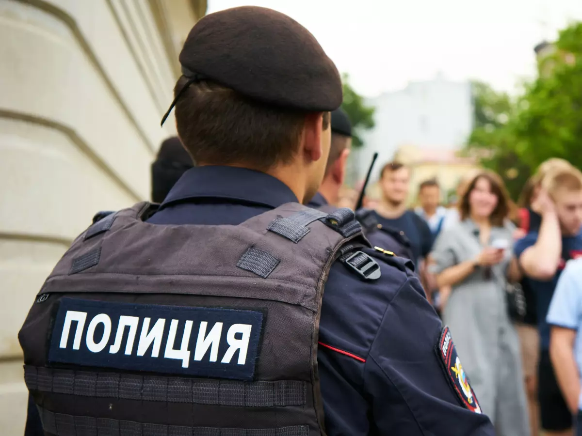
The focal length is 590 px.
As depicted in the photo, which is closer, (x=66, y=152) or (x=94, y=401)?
(x=94, y=401)

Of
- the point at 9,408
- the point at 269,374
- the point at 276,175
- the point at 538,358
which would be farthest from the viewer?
the point at 538,358

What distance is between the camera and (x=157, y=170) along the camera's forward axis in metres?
2.59

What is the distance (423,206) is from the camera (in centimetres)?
739

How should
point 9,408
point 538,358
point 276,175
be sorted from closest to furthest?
point 276,175 < point 9,408 < point 538,358

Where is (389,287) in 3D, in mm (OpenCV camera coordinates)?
(196, 138, 1178)

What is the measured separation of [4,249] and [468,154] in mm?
41789

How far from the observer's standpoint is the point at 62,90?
252 centimetres

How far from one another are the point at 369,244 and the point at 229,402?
46cm

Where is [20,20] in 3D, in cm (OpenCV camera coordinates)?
(-107, -78, 234)

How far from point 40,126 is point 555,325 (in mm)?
2480

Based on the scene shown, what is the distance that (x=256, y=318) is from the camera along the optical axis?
1.12 m

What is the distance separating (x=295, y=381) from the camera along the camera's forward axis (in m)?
1.08

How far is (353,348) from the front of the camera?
1.10 meters

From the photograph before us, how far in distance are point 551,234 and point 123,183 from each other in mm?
2864

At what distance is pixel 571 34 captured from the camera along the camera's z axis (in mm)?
23578

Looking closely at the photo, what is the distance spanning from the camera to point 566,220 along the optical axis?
3803mm

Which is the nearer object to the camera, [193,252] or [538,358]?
[193,252]

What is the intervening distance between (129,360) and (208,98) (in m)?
0.58

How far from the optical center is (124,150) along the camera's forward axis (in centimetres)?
406

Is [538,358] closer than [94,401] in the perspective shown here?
No

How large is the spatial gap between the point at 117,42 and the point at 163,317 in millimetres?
2840

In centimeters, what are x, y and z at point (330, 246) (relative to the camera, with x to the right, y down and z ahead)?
(8, 6, 118)
